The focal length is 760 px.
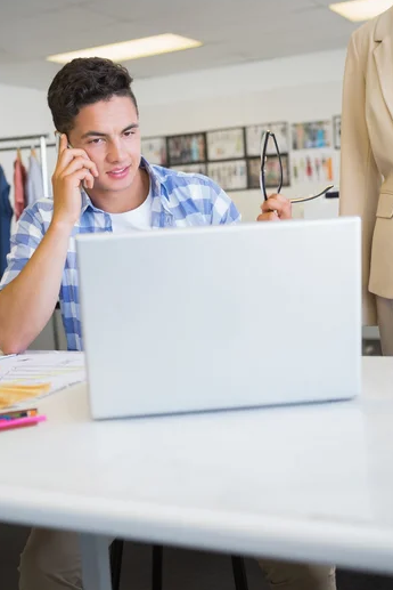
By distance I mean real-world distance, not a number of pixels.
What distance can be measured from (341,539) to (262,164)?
80 cm

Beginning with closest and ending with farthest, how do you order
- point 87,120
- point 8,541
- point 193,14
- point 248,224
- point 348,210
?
point 248,224 < point 87,120 < point 348,210 < point 8,541 < point 193,14

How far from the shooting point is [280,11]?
550cm

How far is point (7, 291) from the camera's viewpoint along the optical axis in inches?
57.6

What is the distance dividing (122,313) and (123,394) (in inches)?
3.6

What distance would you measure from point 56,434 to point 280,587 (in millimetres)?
446

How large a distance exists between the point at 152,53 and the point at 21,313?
19.0ft

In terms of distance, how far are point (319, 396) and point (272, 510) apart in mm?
300

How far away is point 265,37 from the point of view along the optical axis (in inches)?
254

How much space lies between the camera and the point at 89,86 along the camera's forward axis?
1.62 metres

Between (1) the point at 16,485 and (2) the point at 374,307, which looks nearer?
(1) the point at 16,485

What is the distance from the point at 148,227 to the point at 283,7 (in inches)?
165

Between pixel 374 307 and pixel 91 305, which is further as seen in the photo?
pixel 374 307

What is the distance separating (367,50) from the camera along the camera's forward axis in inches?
71.7

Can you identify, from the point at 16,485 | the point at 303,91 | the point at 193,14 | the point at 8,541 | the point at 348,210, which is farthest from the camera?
the point at 303,91

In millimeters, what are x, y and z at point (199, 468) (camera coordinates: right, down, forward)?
(3, 156, 690)

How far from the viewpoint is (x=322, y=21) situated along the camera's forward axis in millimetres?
5976

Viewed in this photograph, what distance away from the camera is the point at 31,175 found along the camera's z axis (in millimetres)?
4323

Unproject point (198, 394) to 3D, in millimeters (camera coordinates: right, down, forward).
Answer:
(2, 110, 847)

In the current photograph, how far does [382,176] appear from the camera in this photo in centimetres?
191

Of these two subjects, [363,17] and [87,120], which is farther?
[363,17]

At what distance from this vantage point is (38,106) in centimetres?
837

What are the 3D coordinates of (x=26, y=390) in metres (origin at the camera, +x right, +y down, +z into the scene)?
(-0.22, 0.13, 1.01)
